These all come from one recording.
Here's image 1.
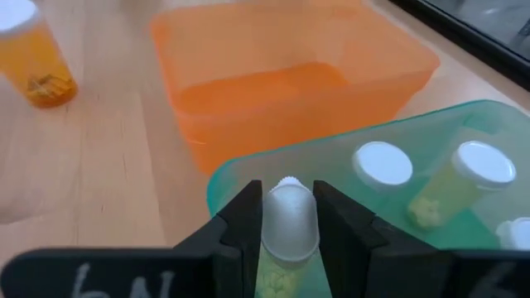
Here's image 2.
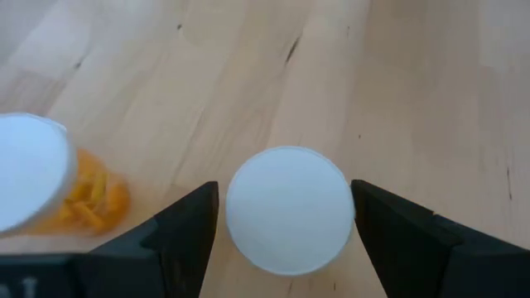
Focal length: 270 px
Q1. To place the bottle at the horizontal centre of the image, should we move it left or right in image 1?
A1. Left.

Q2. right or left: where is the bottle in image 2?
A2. Left.

